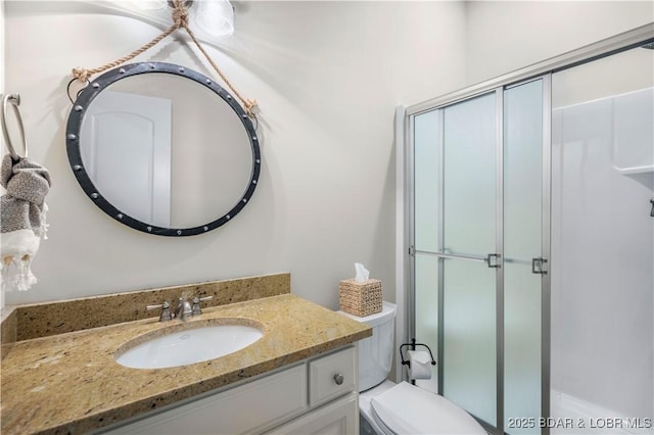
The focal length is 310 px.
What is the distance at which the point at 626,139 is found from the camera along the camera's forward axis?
170 cm

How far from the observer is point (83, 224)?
1018 millimetres

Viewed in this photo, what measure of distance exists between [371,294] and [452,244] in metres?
0.59

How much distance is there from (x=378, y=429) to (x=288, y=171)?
1.16 metres

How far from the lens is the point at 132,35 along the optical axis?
3.58 feet

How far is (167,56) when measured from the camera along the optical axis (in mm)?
1159

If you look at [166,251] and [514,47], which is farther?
[514,47]

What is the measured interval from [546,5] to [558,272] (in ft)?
5.48

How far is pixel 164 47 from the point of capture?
1.15m

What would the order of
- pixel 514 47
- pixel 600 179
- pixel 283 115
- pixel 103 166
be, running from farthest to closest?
pixel 514 47
pixel 600 179
pixel 283 115
pixel 103 166

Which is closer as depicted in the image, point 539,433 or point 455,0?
point 539,433

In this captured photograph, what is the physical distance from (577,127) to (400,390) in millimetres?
1824

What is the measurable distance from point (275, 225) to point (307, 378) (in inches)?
27.6

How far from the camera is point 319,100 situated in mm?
1549

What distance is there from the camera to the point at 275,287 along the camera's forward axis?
137 cm

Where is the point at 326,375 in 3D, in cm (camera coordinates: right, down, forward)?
(0, 46, 91)

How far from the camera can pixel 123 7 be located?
1076mm

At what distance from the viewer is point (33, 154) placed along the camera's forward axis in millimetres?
951

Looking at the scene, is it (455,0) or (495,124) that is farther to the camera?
(455,0)

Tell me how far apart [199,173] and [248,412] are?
85cm

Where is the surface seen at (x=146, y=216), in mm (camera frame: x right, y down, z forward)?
(-647, -2, 1106)

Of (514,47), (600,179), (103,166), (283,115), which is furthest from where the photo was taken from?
(514,47)

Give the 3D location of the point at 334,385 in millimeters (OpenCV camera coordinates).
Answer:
(23, 504, 924)
